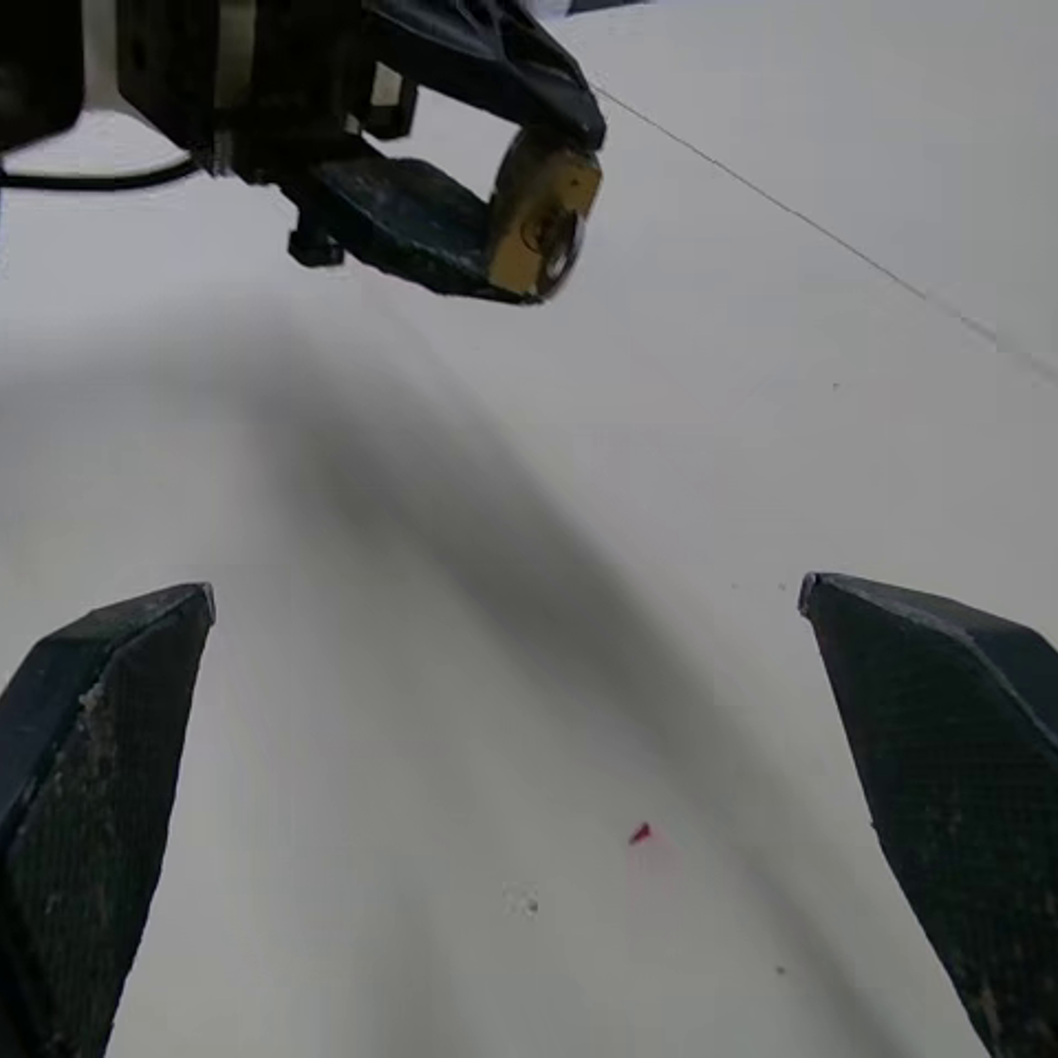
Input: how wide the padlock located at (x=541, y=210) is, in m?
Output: 0.016 m
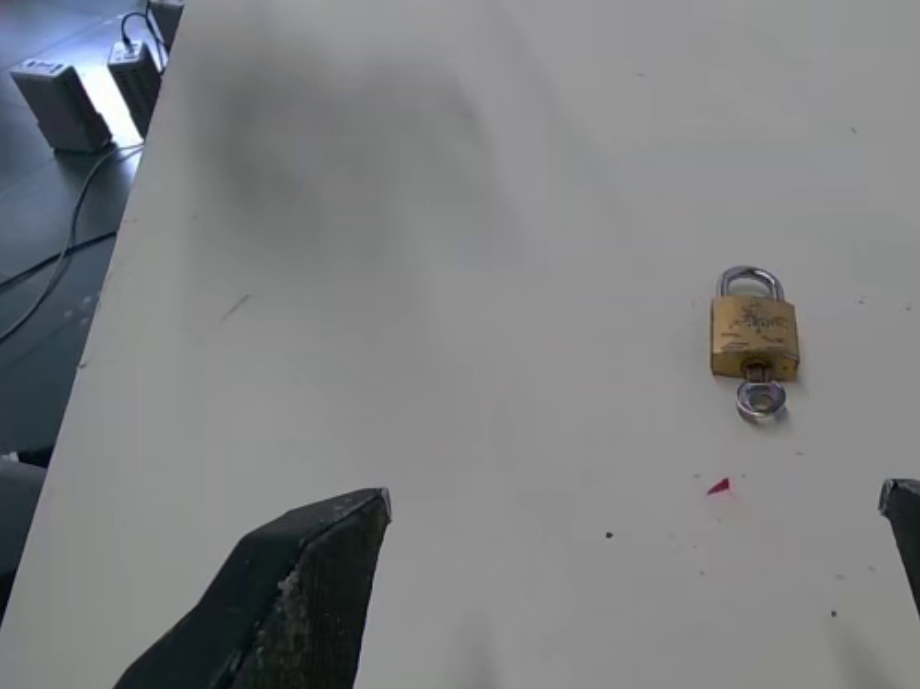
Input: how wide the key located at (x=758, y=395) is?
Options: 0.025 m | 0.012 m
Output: 0.012 m
